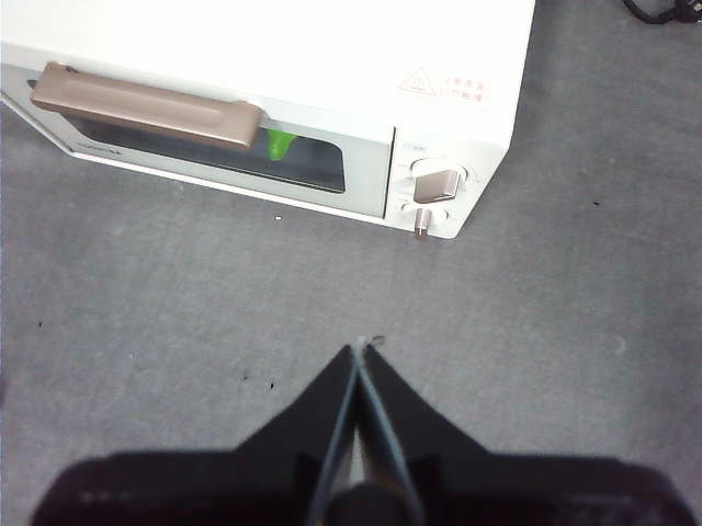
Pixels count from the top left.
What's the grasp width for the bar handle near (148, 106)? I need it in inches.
Around 1.0 in.
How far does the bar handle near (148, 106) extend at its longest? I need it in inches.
Around 5.4 in.
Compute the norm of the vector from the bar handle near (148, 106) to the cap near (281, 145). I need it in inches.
Around 3.8 in.
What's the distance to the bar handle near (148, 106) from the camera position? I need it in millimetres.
Around 286 mm.
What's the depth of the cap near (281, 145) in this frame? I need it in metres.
Around 0.356 m.
